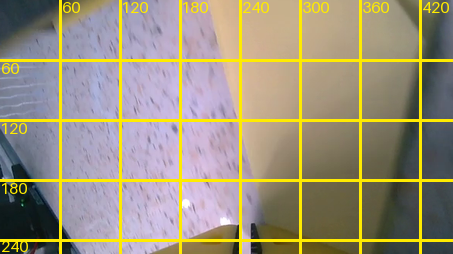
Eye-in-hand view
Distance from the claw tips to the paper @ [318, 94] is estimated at 51 mm.
